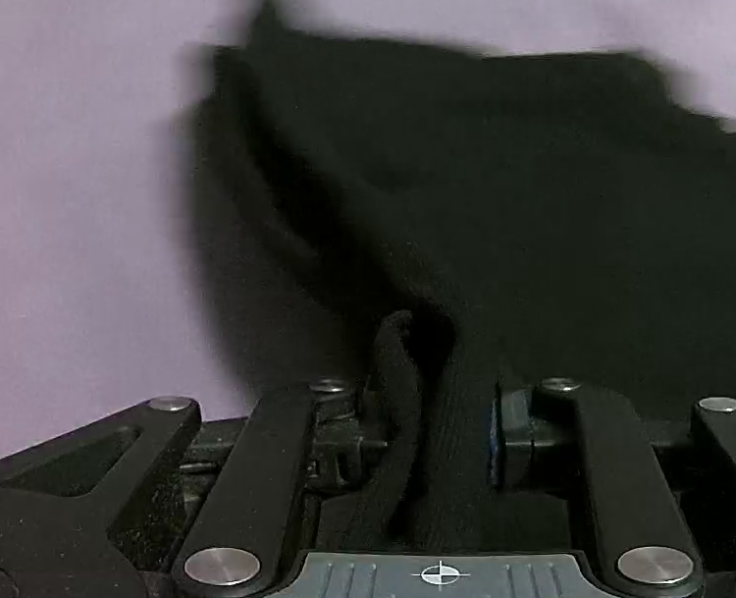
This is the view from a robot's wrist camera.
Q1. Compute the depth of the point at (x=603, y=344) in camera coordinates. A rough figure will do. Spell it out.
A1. twenty-one centimetres

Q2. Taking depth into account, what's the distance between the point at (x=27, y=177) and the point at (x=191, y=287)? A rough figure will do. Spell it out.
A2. seven centimetres

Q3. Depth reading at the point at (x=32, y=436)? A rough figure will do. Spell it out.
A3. eighteen centimetres

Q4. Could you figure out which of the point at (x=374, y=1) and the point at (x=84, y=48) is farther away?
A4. the point at (x=374, y=1)

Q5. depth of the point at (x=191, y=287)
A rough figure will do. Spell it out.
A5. twenty-one centimetres

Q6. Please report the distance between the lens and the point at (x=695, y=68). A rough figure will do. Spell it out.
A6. thirty-three centimetres

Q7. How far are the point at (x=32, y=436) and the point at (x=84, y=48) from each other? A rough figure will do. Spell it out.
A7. fourteen centimetres

